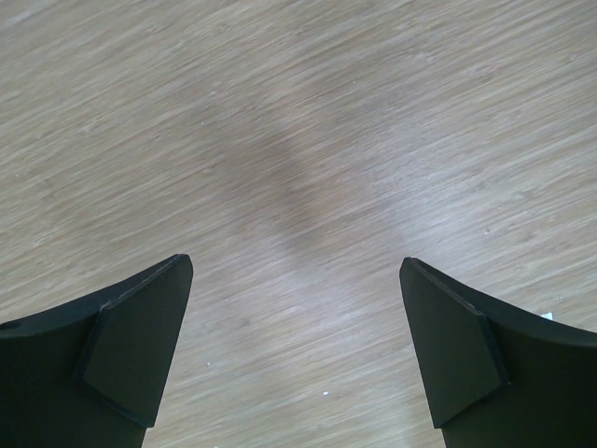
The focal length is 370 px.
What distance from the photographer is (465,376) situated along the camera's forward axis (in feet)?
0.305

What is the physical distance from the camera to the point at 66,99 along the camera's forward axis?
276 millimetres

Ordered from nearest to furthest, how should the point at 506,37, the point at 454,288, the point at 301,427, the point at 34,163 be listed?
the point at 454,288 → the point at 506,37 → the point at 34,163 → the point at 301,427

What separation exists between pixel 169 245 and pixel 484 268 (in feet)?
0.819

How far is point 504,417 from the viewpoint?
7.6 cm

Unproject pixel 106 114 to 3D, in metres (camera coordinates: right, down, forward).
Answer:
(-0.147, -0.083, 0.276)

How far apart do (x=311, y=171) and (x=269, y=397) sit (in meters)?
0.194

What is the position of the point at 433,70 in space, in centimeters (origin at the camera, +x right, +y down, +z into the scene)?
(9.6, -11.0, 26.1)

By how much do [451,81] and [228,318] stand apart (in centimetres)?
25.0

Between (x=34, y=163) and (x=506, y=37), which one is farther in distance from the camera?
(x=34, y=163)

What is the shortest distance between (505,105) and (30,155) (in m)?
0.363

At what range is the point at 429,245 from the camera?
0.283m

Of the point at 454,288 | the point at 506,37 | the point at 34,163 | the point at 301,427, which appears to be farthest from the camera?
the point at 301,427

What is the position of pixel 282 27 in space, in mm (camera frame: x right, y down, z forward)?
(-13, -141, 261)

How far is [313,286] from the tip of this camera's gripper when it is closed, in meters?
0.147

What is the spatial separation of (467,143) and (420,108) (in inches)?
1.73

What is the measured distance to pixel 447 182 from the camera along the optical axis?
27.4 cm

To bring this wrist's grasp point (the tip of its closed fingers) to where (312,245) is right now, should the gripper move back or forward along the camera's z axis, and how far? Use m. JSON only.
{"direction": "forward", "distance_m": 0.138}

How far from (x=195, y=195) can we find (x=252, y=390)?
17.2 centimetres

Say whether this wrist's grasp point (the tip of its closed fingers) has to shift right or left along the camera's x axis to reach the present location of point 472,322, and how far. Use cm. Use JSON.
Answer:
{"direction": "right", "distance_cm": 4.5}

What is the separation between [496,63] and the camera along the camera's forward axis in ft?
0.849

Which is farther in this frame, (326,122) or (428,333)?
(326,122)

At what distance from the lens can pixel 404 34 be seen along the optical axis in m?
0.258

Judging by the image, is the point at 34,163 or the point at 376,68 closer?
the point at 376,68

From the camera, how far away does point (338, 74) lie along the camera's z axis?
26.5cm

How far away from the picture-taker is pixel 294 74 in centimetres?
26.6

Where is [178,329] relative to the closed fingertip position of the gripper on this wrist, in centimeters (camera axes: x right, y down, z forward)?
(-4.3, 2.2, -1.1)
